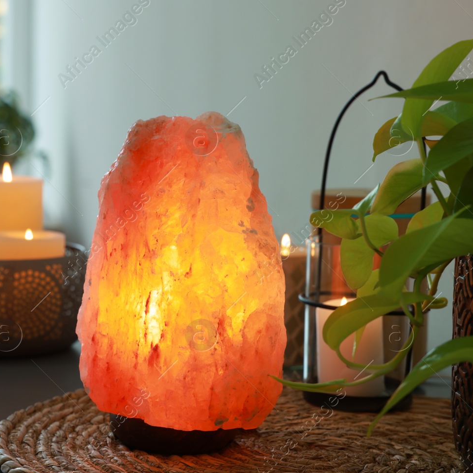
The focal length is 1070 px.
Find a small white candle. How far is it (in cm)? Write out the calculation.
Position in the image: (361, 357)
Edges: (324, 301), (374, 396)
Size in the image = √((374 − 324)² + (396 − 301)²) = 107 px
Real size ≈ 8.6 cm
Depth = focal length × real size / size in the image = 1070 × 8.6 / 107 = 86.0 cm
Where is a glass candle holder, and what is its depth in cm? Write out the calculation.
Position in the image: (368, 346)
Edges: (309, 238), (376, 410)
Size in the image = √((376 − 309)² + (410 − 238)²) = 185 px
Real size ≈ 15.1 cm
Depth = focal length × real size / size in the image = 1070 × 15.1 / 185 = 87.3 cm
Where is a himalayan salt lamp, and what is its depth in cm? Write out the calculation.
Position in the image: (182, 289)
Edges: (182, 451), (184, 117)
Size in the image = √((184 − 182)² + (451 − 117)²) = 334 px
Real size ≈ 22.9 cm
Depth = focal length × real size / size in the image = 1070 × 22.9 / 334 = 73.4 cm
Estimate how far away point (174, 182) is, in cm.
73.4
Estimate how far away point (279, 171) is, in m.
1.09
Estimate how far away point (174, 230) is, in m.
0.73
